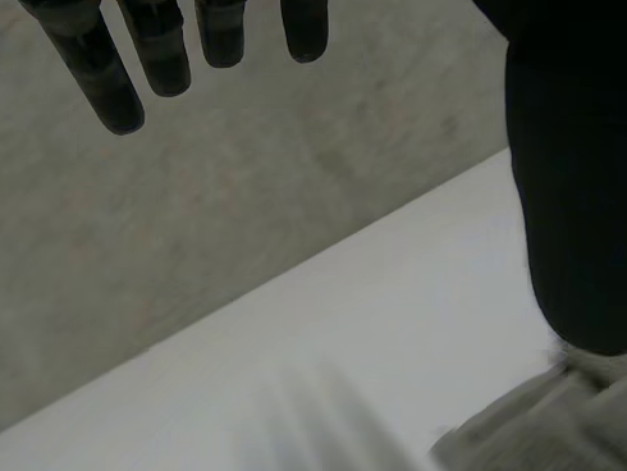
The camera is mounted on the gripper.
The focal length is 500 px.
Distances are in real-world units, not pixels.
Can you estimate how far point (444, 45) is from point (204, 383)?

543 mm

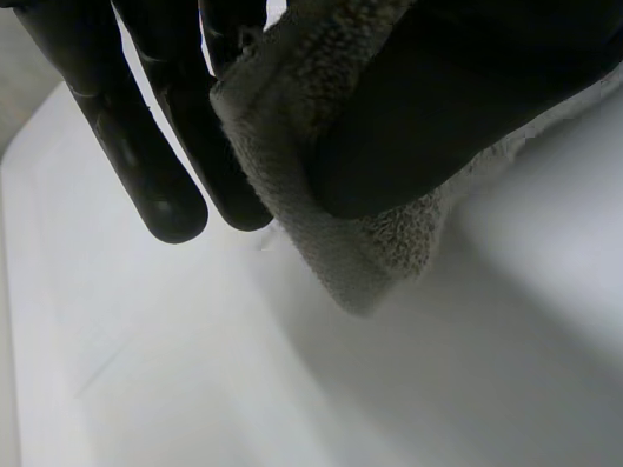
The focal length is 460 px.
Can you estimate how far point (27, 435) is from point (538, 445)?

365 mm

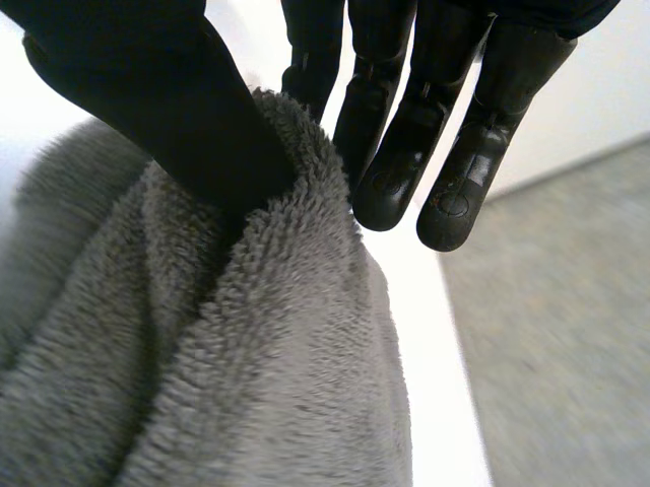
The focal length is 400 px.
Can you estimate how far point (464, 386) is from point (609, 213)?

392 mm

